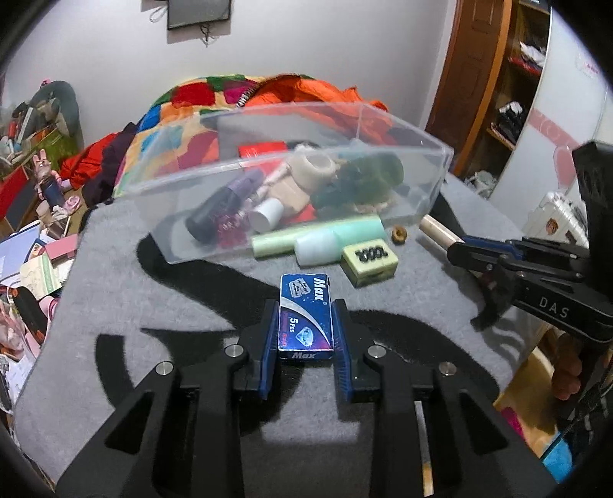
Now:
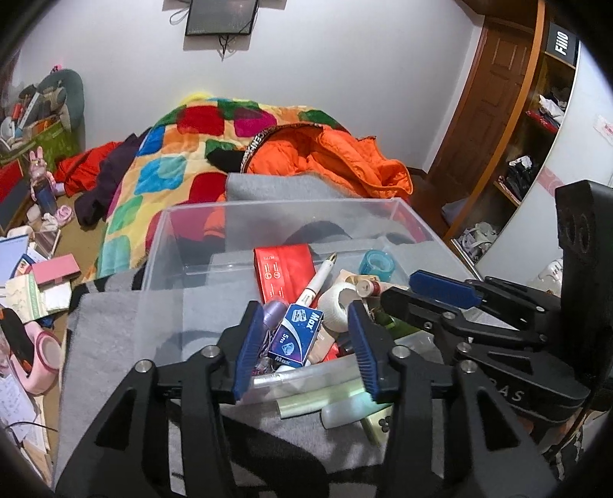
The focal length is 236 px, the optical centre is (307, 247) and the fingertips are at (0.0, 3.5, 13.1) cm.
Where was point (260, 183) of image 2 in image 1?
[249, 123]
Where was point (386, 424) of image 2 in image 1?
[364, 256]
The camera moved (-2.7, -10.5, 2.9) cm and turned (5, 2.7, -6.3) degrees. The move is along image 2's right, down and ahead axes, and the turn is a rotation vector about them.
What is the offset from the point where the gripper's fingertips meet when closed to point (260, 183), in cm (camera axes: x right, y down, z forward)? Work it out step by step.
Match in image 1: (249, 123)
Lens distortion: too large to triangulate
Estimated depth: about 33.4 cm
Right of the camera: about -6.8 cm
Down from the camera: about -9.4 cm
Offset = (right, down, depth) - fingertips = (-6.8, -9.4, 33.4) - (0.0, 3.5, 13.1) = (-6.8, -12.9, 20.3) cm
Would the fingertips close on that exact spot? no
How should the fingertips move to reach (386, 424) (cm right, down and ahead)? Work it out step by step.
Match in image 1: (364, 256)
Lens distortion: too large to triangulate
Estimated depth: about 12.7 cm
Right of the camera: about 5.7 cm
Down from the camera: about 12.7 cm
Offset = (right, down, depth) - fingertips = (5.7, 12.7, 12.7) - (0.0, 3.5, 13.1) = (5.7, 9.2, -0.4) cm
Would the fingertips close on that exact spot? no
